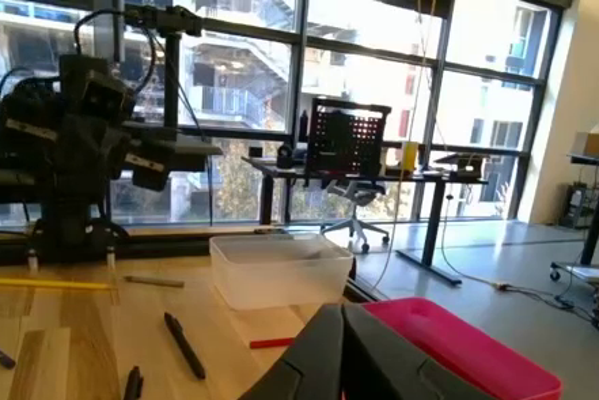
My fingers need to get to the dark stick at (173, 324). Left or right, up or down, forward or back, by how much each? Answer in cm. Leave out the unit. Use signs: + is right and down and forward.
[-16.1, 20.7, 34.5]
